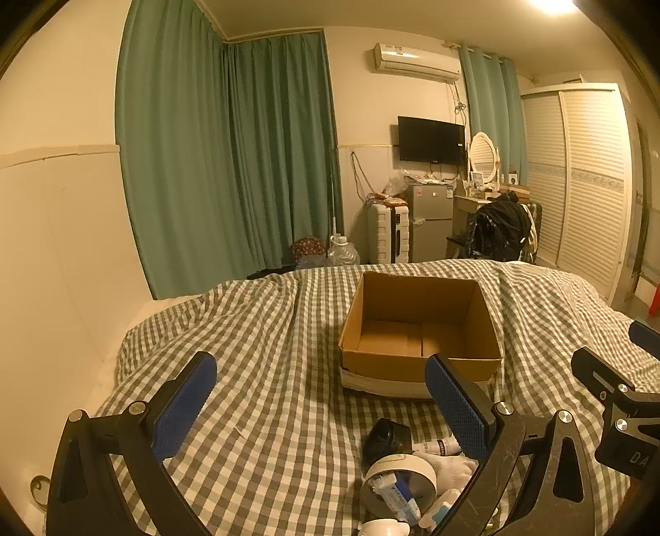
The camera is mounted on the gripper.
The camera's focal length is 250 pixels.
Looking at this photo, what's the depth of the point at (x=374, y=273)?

0.434 m.

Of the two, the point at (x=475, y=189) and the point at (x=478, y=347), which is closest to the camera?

The point at (x=478, y=347).

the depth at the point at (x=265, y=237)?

2.343 m.

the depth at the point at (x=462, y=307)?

0.412 m.

